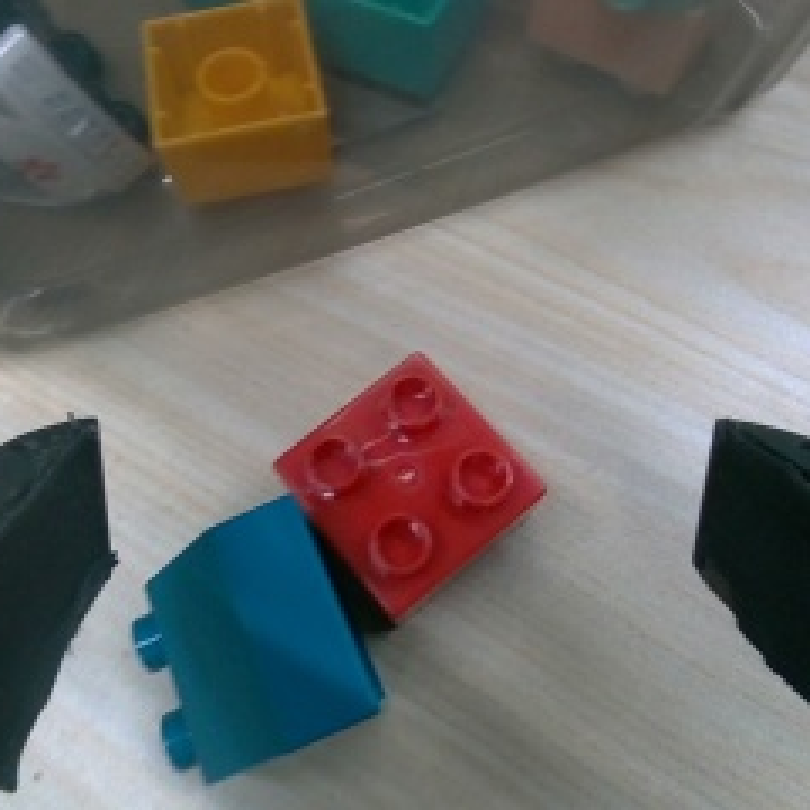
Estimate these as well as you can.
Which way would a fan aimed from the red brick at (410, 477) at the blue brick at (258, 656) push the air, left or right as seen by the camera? left
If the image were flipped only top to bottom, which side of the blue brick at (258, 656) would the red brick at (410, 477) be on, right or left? right
